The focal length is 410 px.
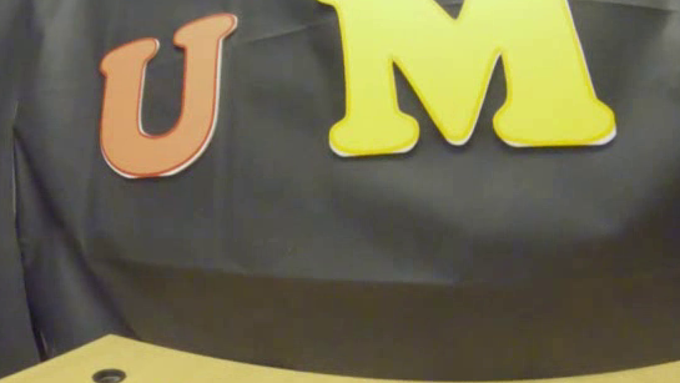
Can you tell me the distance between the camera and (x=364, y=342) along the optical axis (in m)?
0.506

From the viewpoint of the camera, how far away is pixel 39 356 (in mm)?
716

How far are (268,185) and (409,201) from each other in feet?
0.623

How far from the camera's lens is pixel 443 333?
47.4 cm

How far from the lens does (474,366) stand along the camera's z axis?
46.9cm

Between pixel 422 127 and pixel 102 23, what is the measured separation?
730mm

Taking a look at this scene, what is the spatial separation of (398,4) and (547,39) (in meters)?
0.204

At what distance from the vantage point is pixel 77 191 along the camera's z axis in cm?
68.4

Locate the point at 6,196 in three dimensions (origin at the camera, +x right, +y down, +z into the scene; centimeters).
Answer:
(-78.8, -0.4, 72.4)

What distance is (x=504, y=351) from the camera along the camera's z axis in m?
0.453

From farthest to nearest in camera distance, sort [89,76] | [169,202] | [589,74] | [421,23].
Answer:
1. [89,76]
2. [169,202]
3. [421,23]
4. [589,74]

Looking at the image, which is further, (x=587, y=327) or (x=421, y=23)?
(x=421, y=23)

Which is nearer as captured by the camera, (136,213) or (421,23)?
(421,23)

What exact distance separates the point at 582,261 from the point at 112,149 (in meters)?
0.766

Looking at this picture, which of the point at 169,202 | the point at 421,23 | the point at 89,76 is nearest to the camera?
the point at 421,23

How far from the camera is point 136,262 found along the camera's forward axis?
1.991 feet

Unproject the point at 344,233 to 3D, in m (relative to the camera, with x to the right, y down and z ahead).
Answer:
(0.007, 0.060, 0.504)

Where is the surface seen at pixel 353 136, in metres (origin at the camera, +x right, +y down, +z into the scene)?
(0.019, -0.079, 0.509)

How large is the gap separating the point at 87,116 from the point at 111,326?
1.616ft

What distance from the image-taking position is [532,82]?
0.434 meters

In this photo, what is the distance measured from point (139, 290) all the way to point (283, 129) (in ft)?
1.310

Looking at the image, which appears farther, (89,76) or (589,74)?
(89,76)

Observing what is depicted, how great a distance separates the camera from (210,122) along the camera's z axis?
58.1 centimetres
